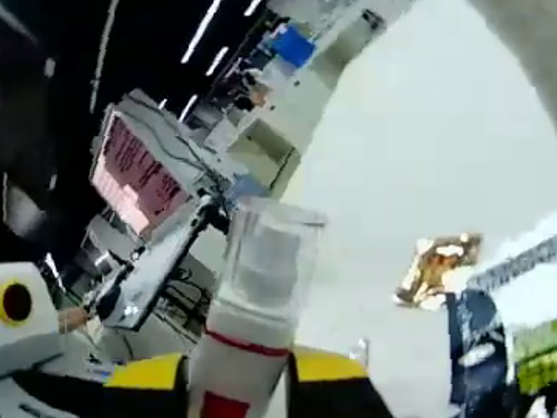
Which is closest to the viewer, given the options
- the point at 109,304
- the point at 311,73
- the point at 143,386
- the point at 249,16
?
the point at 143,386

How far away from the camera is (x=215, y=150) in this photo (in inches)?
149.59

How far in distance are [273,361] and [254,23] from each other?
20.884 feet

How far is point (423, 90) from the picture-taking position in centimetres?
44.4

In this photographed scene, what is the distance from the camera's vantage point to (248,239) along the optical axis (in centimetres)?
8.8

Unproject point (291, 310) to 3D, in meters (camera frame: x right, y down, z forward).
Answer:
(0.004, 0.029, 0.091)

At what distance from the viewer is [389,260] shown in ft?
0.95

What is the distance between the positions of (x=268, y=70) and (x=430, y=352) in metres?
2.94

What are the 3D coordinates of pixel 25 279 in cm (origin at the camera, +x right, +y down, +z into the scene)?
(-13.9, 4.0, 13.7)

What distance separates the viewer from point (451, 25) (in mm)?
479

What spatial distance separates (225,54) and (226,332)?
20.434ft

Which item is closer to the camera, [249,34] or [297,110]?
[297,110]

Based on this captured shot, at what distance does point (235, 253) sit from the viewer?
0.293ft

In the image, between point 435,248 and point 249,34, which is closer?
point 435,248

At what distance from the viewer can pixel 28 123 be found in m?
0.44

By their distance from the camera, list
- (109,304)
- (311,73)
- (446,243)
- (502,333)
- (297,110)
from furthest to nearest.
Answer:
(297,110)
(311,73)
(109,304)
(446,243)
(502,333)

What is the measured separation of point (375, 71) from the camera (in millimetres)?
722

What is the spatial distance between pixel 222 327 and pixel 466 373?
15.4cm

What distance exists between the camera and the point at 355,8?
225.1cm

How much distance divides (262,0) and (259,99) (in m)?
3.39

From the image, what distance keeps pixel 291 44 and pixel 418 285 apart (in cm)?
280.3

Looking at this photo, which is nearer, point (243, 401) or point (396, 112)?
point (243, 401)

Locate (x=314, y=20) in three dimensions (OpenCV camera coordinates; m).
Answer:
(0.768, -3.451, 5.262)
